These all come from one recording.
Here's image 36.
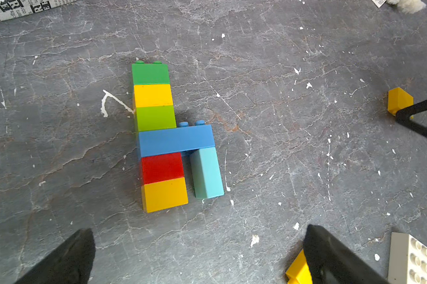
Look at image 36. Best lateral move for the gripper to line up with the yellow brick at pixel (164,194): left.
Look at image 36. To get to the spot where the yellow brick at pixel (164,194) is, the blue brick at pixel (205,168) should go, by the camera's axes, 3.2 centimeters to the left, 1.5 centimeters down and 1.6 centimeters back.
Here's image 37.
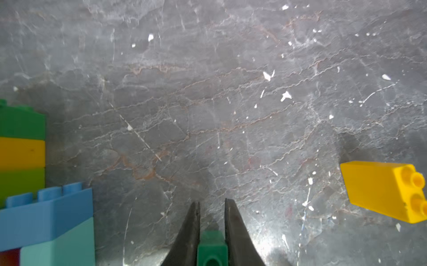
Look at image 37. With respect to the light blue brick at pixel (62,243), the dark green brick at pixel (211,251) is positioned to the right in the frame.
